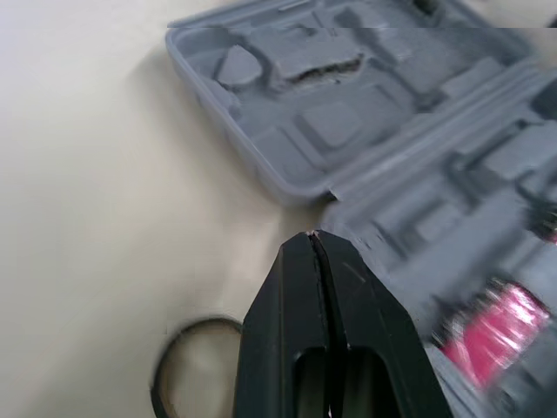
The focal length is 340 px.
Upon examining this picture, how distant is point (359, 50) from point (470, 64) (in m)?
0.07

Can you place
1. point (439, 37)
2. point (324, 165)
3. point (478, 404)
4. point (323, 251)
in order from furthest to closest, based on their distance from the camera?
point (439, 37), point (324, 165), point (478, 404), point (323, 251)

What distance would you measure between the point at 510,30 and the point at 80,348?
0.964 feet

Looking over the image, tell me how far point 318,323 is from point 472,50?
0.23m

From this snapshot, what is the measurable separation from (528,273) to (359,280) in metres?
0.11

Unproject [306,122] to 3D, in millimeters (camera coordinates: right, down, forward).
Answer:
(12, -43, 171)

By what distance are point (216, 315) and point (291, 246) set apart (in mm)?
55

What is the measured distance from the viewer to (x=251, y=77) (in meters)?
0.18

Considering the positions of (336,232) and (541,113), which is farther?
(541,113)

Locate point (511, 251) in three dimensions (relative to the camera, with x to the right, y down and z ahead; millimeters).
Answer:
(98, 18, 145)

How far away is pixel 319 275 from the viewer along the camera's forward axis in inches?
2.87

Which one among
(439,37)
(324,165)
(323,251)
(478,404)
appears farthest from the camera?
(439,37)

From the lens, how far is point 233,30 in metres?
0.20

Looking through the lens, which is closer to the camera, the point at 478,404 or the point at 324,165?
the point at 478,404

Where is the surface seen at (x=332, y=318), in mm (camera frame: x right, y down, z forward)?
(9, 20, 62)

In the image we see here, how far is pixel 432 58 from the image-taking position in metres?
0.21

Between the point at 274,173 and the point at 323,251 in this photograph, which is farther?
the point at 274,173

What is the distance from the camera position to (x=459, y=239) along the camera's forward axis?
145 mm

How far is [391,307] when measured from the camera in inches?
2.56

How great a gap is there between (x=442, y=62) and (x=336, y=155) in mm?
104

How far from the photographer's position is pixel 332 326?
2.42 inches

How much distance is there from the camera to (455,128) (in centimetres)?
17.2

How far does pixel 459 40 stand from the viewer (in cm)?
21.9
